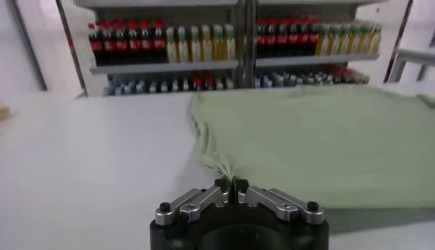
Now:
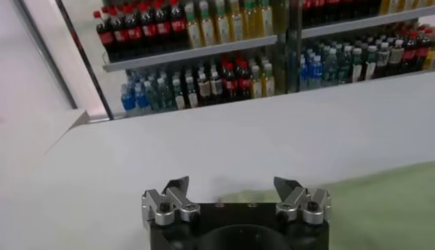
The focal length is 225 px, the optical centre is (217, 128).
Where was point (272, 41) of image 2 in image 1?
[234, 65]
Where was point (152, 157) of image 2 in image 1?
[134, 113]
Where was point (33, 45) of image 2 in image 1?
[19, 44]
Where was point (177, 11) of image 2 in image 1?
[159, 33]
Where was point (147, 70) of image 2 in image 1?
[127, 78]
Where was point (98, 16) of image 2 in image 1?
[92, 27]
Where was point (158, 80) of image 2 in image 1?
[137, 86]
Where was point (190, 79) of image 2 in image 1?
[165, 88]
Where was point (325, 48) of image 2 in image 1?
[276, 76]
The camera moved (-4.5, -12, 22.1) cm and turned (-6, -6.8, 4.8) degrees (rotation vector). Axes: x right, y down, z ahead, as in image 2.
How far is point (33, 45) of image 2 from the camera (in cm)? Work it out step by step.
Same point in image 1: (19, 44)
Lens distortion: small
Corrected for the turn = (19, 44) rotated by (6, 6.8, -4.8) degrees = (49, 41)
Parallax in x = 49 - 33 = 16 px
Pixels from centre = 49 - 217 = -168 px
Depth = (focal length * move right - pixels from centre * move ahead) / parallax = (225 * (-4.5) - (-168) * 22.1) / 16 = (-1012.5 - (-3712.8)) / 16 = 2700.3 / 16 = 168.8 cm
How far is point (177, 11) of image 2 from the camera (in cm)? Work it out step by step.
Same point in image 1: (159, 33)
Lens distortion: small
Corrected for the turn = (159, 33) rotated by (6, 6.8, -4.8) degrees = (176, 11)
Parallax in x = 176 - 177 = -1 px, too small to triangulate
Estimated depth ~ 105.5 cm
